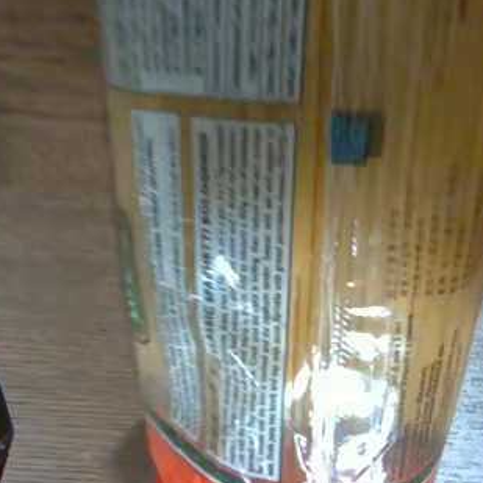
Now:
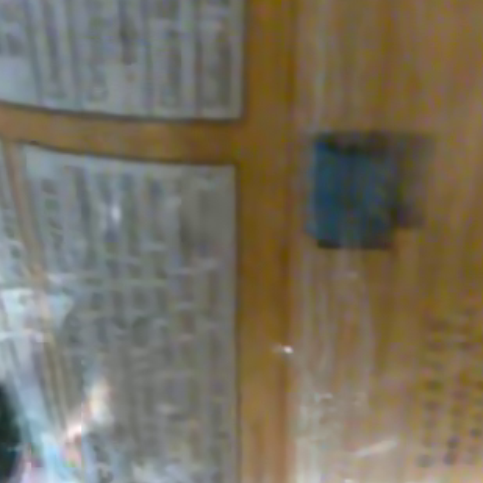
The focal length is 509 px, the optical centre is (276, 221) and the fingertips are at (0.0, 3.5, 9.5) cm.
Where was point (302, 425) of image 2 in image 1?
[323, 265]
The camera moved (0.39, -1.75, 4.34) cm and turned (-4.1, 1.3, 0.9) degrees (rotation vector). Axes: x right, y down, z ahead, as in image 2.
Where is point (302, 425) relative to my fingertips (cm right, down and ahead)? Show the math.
Same point in image 1: (323, 265)
Lens distortion: small
With the camera's turn undone = (323, 265) rotated by (4.1, -1.3, -0.9) degrees = (312, 228)
Shift in y = 228 - 425 = -197 px
Pixels from centre = 228 - 221 = 7 px
Depth = (focal length · move down - pixels from centre · move ahead) / shift = (509 · (-1.75) - 7 · 4.34) / (-197) = (-890.75 - 30.38) / (-197) = -921.13 / (-197) = 4.7 cm
Right of the camera = (x - centre x) · depth / focal length = (302 - 276) · 4.7 / 509 = 0.2 cm
Down from the camera = (y - centre y) · depth / focal length = (425 - 221) · 4.7 / 509 = 1.9 cm
Offset = (right, down, depth) - fingertips = (0.2, 1.9, 4.7) - (0.0, 3.5, 9.5) = (0.2, -1.6, -4.8) cm
Between the fingers? no
